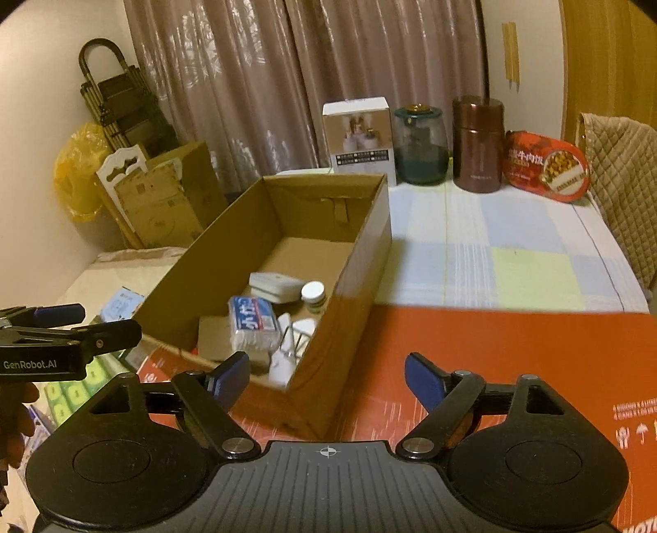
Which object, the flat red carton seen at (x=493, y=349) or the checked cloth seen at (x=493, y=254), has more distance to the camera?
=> the checked cloth
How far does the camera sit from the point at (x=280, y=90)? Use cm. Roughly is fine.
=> 137 centimeters
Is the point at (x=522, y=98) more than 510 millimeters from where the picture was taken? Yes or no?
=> yes
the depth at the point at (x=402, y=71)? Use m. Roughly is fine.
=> 1.16 meters
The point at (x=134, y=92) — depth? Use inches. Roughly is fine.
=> 53 inches
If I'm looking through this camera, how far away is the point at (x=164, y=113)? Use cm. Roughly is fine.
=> 155 centimeters
